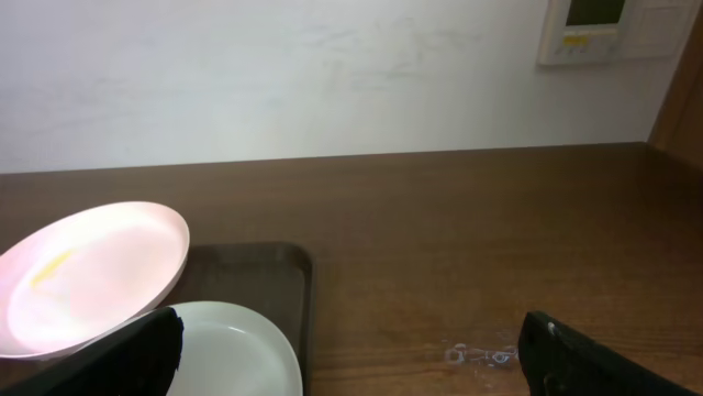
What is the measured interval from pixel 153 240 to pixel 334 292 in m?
0.215

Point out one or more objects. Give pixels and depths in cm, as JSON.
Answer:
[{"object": "back plate", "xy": [89, 274], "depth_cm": 37.1}]

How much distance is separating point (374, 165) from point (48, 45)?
517 mm

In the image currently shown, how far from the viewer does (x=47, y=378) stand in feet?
0.195

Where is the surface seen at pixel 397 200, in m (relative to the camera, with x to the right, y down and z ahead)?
(0.067, 0.006, 0.488)

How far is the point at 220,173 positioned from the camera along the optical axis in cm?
58.7

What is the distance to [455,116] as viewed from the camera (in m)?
0.603

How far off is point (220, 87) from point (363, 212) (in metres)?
0.309

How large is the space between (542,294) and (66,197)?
64.4 cm

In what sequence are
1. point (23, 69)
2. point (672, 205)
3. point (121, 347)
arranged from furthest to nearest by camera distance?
point (23, 69) > point (672, 205) > point (121, 347)

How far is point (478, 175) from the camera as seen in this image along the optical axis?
546 millimetres

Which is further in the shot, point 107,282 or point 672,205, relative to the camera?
point 672,205

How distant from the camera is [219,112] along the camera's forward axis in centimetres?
58.1

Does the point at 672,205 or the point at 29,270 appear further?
the point at 672,205

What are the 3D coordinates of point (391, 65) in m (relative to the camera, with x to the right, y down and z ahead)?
(0.068, -0.205, 0.558)

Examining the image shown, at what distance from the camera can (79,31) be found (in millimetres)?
512

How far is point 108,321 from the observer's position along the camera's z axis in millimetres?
316

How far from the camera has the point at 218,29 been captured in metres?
0.519
